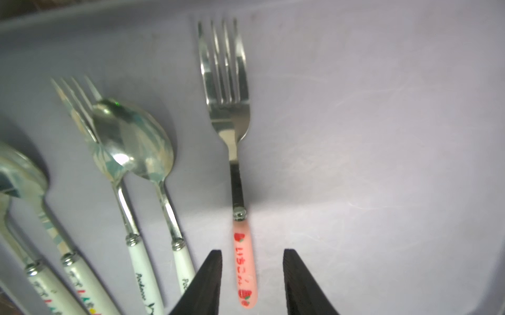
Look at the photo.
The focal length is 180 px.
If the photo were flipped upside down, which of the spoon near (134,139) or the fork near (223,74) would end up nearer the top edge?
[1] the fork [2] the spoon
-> [2]
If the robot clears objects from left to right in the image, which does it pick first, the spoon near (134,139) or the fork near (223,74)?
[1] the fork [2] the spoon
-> [2]
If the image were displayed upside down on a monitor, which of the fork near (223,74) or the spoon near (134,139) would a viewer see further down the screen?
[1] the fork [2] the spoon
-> [1]
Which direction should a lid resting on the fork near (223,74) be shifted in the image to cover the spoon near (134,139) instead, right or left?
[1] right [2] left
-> [2]
